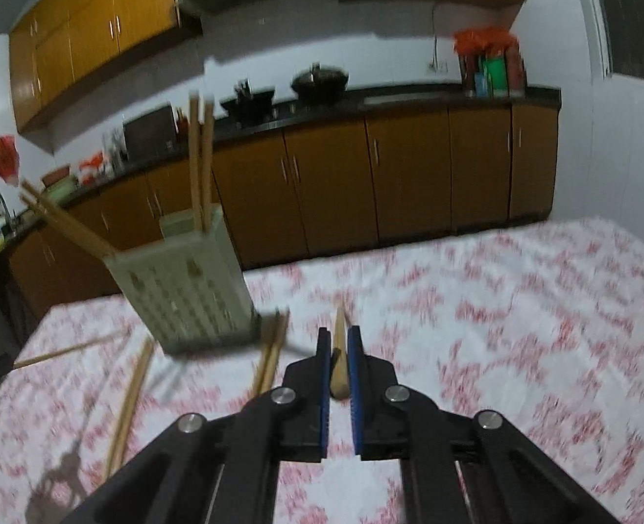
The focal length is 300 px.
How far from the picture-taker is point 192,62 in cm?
151.9

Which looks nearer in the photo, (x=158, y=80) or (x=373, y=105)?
(x=373, y=105)

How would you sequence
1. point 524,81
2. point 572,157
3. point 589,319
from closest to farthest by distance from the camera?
point 589,319 → point 572,157 → point 524,81

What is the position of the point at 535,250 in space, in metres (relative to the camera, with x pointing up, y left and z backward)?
(0.018, -0.320, -0.371)

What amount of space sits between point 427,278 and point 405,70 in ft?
5.87

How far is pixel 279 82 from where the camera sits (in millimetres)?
1632

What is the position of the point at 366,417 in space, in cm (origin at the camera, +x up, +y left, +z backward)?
(-4.0, -1.1, -7.0)

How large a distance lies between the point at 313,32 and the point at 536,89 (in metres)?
1.44

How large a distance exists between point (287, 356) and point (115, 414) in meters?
0.22

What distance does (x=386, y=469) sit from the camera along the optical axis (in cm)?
18.1

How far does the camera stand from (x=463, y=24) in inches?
54.51

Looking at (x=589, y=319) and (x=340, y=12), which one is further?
(x=340, y=12)

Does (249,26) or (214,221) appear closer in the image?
(214,221)

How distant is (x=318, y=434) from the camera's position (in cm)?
6.6

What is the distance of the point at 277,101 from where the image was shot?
1.69 meters

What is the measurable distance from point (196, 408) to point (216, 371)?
0.164ft

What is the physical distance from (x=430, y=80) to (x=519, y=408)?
201.4 cm

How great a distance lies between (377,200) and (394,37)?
1.12 metres

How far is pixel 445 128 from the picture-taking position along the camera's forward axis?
1.27 m

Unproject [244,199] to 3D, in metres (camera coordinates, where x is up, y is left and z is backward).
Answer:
(0.309, 0.390, -1.449)

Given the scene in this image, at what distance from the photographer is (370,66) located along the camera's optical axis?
1.59 metres

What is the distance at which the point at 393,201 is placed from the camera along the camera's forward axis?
147.7cm

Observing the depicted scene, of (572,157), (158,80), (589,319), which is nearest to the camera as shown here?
(589,319)
